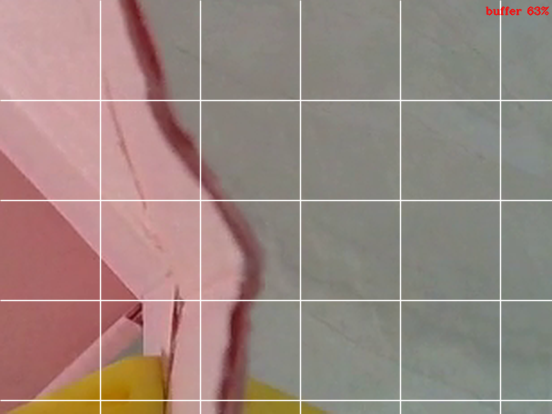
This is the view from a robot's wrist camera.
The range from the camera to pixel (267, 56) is 24.5 cm.
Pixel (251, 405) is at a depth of 8.0 cm.
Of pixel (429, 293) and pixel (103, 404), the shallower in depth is pixel (103, 404).
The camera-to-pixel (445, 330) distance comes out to 24.5 cm.
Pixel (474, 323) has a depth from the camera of 24.7 cm.
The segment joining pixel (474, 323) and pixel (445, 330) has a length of 1.0 cm.
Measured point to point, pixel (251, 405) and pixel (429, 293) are 17.4 cm apart.
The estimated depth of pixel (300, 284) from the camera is 23.8 cm.
